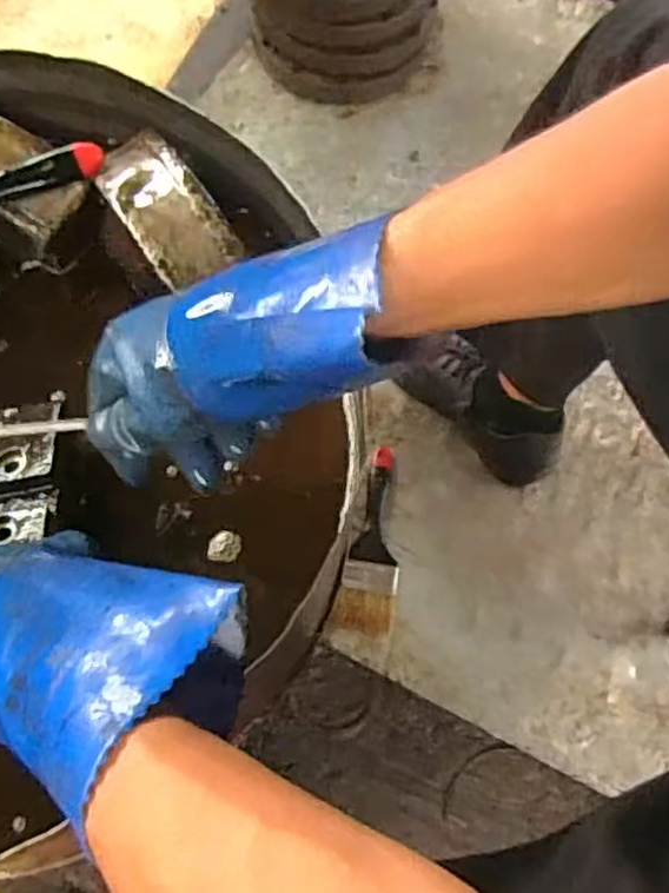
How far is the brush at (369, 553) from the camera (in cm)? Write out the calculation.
Edge pixels: (391, 450), (359, 633)
True size parallel to the image plane ≈ 19.9 cm
Size in the image = sqrt((391 - 359)^2 + (633 - 450)^2) = 186 px
Focal length ≈ 760 px
Distance = focal length * true size / size in the image = 760 * 19.9 / 186 = 81.3 cm
